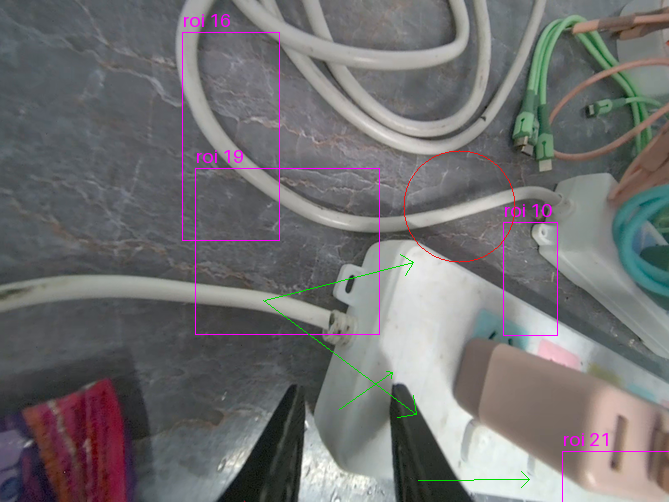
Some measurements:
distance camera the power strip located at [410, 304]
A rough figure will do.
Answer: 10 cm
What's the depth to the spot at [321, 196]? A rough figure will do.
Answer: 12 cm
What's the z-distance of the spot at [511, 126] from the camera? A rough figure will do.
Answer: 17 cm
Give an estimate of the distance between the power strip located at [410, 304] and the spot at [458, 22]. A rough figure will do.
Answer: 14 cm
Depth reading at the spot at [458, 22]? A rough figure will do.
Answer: 14 cm
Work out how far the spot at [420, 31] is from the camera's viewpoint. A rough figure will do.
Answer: 14 cm
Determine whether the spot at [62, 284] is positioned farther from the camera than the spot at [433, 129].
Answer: no
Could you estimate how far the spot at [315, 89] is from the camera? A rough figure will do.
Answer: 12 cm
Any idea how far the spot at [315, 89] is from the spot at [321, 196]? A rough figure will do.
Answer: 4 cm
